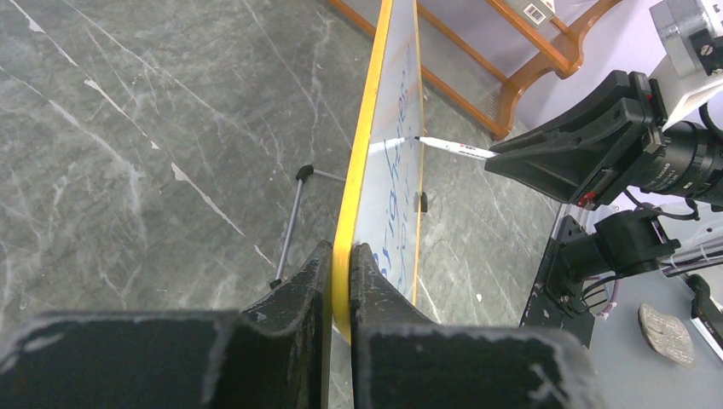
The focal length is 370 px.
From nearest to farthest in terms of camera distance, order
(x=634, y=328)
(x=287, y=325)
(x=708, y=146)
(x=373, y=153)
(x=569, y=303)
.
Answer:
(x=287, y=325) < (x=373, y=153) < (x=708, y=146) < (x=569, y=303) < (x=634, y=328)

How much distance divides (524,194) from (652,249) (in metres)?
0.204

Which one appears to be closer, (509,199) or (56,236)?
(56,236)

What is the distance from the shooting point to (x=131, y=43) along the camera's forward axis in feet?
1.273

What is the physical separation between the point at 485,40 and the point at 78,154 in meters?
0.660

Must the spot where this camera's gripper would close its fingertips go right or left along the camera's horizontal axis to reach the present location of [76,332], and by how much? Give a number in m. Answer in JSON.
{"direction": "left", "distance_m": 0.020}

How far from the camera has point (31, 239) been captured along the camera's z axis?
0.907 feet

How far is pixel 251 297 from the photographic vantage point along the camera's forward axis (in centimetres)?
33.9

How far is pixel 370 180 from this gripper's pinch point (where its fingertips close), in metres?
0.035

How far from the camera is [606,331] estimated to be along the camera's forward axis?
0.587 m

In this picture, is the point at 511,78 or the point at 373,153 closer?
the point at 373,153

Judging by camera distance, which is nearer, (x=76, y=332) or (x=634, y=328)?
(x=76, y=332)

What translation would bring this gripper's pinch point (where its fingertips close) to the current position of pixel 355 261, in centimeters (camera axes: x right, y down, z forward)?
(0.5, 0.0, -3.3)

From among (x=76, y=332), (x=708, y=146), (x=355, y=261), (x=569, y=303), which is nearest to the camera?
(x=76, y=332)

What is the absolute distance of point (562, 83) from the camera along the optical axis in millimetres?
720

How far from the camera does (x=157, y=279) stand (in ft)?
1.007

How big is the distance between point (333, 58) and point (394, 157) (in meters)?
0.362

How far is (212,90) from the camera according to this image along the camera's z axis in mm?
413

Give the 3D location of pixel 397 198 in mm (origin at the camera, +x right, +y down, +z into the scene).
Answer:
(26, -6, 261)

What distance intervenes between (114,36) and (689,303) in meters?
1.103

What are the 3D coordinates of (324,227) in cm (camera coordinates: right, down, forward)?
(-4.0, 2.2, 41.0)

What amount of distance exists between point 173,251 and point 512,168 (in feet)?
1.023

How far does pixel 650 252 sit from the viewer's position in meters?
0.476

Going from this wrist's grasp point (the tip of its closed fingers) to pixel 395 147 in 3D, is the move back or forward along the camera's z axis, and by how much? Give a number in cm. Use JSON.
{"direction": "forward", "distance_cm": 9.2}

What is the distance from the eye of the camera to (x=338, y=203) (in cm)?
43.3

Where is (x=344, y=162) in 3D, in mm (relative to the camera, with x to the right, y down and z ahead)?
(-20, -56, 466)

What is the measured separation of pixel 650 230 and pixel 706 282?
0.484 meters
